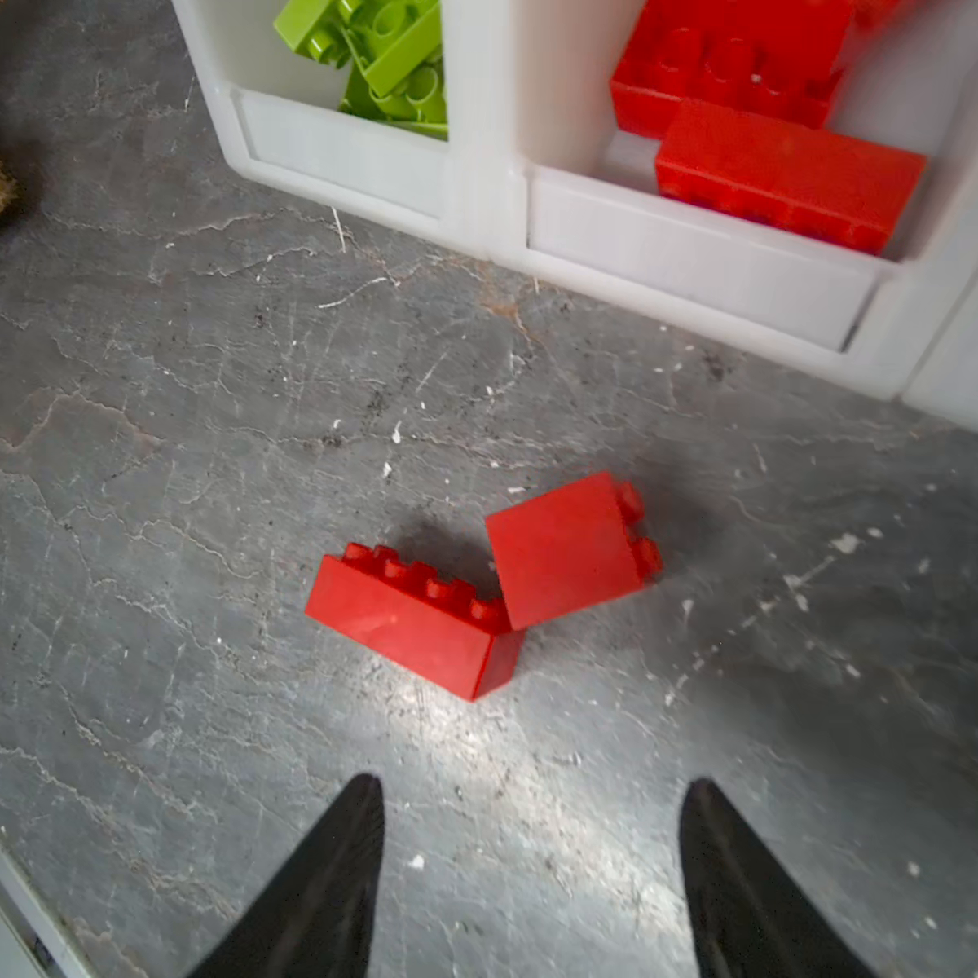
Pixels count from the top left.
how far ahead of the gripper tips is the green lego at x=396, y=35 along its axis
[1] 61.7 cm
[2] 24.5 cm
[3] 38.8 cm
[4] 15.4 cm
[4] 15.4 cm
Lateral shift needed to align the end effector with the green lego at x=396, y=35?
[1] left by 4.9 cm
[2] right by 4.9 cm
[1] left by 4.9 cm
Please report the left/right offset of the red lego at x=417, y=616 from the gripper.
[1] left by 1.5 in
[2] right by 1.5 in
[1] left by 1.5 in
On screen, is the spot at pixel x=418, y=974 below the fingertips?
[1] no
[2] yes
[2] yes
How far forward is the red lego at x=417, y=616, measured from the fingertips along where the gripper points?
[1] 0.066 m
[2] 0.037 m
[1] 0.066 m
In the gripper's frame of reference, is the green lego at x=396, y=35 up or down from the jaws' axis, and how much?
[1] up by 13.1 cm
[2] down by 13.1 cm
[1] up by 13.1 cm
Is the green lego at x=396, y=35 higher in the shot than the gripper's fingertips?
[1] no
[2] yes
[2] yes
